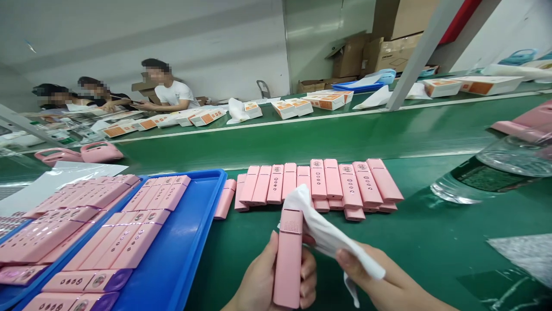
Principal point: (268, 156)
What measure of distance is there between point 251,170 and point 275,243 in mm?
206

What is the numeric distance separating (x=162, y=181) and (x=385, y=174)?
1.784 feet

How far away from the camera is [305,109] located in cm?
72.4

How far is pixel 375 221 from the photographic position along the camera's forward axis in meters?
0.254

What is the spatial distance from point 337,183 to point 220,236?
0.892ft

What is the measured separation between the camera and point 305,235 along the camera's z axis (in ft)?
0.614

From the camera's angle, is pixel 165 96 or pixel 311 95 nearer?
pixel 311 95

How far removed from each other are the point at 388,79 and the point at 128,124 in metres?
1.903

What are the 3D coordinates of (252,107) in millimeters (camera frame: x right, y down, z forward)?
(-100, -396, 826)

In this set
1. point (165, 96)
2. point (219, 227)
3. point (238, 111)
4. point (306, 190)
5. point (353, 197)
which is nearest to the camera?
point (306, 190)

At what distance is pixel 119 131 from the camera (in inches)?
37.88

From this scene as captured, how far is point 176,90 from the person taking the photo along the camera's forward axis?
4.836 ft

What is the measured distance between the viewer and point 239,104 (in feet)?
2.970

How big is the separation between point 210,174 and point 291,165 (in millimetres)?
230

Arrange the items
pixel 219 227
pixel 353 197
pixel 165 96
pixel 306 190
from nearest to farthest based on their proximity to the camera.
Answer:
1. pixel 306 190
2. pixel 353 197
3. pixel 219 227
4. pixel 165 96

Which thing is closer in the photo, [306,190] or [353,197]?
[306,190]

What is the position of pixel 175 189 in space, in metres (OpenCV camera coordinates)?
(-0.239, 0.113, 0.346)

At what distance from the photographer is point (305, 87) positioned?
245.0 cm

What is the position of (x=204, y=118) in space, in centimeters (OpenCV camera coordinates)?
(-38.9, -30.3, 81.7)

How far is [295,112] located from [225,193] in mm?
640

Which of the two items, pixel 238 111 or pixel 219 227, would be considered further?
pixel 238 111

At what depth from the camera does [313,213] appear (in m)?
0.169

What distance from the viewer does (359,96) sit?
0.905 metres
